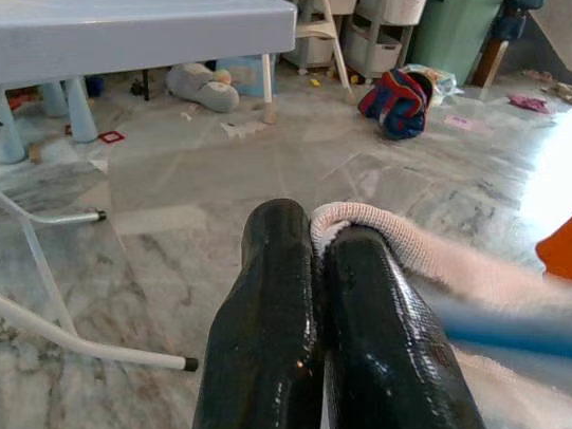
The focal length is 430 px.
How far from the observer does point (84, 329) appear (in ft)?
3.186

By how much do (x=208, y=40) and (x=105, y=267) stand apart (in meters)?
0.865

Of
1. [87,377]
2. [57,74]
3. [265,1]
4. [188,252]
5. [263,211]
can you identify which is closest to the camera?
[263,211]

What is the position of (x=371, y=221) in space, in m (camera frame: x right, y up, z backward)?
(0.017, -0.001, -0.086)

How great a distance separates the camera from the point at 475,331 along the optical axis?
9.3 centimetres

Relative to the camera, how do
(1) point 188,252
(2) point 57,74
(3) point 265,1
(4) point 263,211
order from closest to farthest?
(4) point 263,211
(2) point 57,74
(3) point 265,1
(1) point 188,252

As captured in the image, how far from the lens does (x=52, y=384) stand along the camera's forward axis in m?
0.868

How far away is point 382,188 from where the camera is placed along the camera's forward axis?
1.585 m

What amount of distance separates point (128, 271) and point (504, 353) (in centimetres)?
113.6

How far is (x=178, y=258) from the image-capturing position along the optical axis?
1.179 metres

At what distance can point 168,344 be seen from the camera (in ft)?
3.176

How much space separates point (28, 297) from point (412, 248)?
1.125 metres

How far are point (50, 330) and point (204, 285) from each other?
0.426 m

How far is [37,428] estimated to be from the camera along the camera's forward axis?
807mm

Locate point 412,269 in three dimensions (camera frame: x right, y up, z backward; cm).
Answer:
(2.6, -1.1, -8.8)

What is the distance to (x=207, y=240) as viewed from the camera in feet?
4.100

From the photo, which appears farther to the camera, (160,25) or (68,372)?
(68,372)

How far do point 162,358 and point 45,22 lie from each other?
0.727m

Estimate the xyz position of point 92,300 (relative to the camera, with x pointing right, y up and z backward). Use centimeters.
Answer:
(-46.7, -20.8, -103.5)

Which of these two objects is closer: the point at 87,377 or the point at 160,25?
the point at 160,25

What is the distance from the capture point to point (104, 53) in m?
0.353

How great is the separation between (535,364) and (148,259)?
45.55 inches
